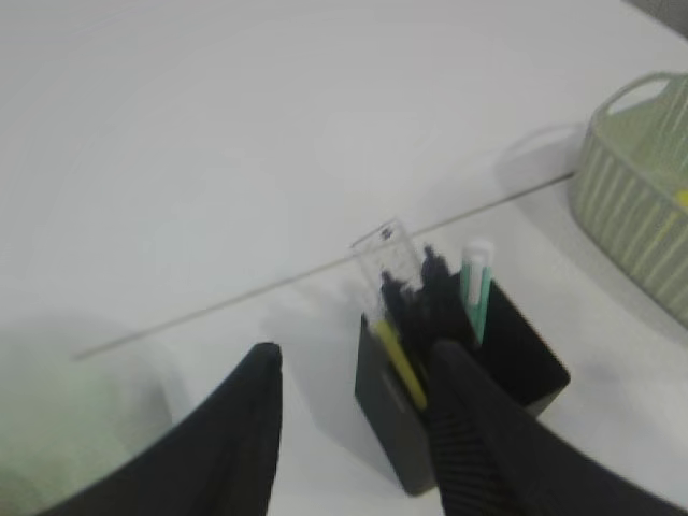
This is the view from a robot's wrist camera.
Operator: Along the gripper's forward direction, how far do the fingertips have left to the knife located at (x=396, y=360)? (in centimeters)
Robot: 11.6 centimeters
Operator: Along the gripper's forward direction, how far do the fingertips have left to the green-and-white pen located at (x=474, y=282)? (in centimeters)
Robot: 14.2 centimeters
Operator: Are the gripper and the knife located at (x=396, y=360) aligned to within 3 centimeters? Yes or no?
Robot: no
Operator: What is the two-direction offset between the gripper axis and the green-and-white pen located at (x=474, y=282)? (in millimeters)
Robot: right: 62 millimeters, down: 39 millimeters
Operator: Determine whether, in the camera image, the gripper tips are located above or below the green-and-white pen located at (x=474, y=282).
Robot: below
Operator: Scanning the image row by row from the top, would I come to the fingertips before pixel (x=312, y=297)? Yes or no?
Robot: no
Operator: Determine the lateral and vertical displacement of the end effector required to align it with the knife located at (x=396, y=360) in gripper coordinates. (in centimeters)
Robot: right: 2.1 centimeters, down: 6.8 centimeters
